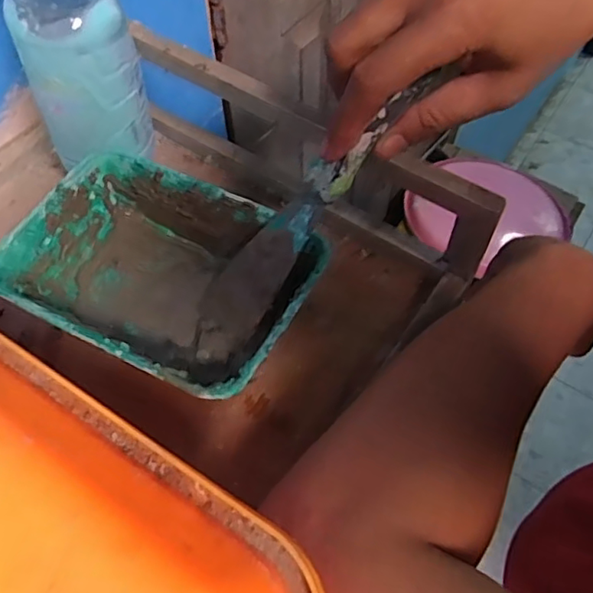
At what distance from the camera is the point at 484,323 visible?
28.9 centimetres

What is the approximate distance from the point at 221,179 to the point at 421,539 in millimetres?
280

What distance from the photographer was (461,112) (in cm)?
27.1

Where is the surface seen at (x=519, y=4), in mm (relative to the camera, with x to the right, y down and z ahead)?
(93, -122, 234)

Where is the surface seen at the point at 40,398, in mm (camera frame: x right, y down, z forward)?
(-88, 35, 197)

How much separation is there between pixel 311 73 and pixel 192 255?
47.9cm

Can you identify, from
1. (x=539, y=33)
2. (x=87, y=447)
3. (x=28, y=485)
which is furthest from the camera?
(x=539, y=33)

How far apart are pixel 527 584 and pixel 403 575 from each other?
253mm

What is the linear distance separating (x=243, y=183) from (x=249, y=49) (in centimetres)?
28.5

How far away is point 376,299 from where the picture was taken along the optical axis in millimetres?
349

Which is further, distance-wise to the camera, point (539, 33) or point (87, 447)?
point (539, 33)

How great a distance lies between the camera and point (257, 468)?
0.288m

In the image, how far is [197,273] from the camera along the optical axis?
0.347 m

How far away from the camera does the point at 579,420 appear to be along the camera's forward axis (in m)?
1.927

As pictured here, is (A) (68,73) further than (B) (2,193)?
No

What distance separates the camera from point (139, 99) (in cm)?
35.3

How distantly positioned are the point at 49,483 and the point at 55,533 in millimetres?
13

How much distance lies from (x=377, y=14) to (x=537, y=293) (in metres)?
0.167

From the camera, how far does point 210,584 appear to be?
145mm

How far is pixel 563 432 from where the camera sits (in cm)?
190.0

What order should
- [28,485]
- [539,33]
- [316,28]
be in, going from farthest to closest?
[316,28], [539,33], [28,485]

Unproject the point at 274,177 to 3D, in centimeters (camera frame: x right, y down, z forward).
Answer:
(-1.5, -8.0, 38.4)

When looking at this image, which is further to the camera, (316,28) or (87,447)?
(316,28)
